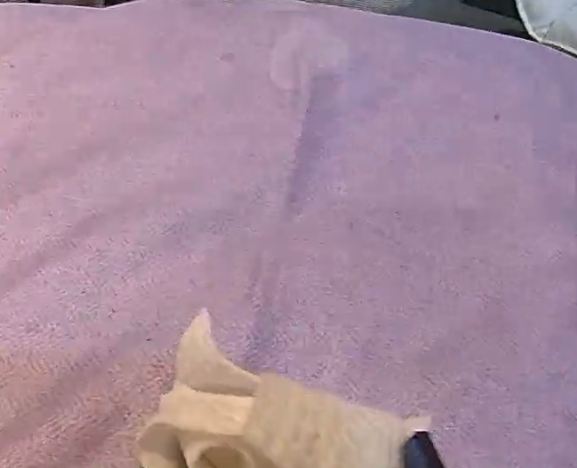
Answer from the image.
the depth at the surface at <120, 201>?
7 in
Based on this photo, what's the distance between the surface at <529, 163> and the surface at <521, 452>?
5 in
How far does the camera sit from the surface at <507, 413>?
5 in
Let me know the depth of the surface at <529, 163>.
8 in
Tell me the distance from the viewpoint to the surface at <422, 97>.
9 in
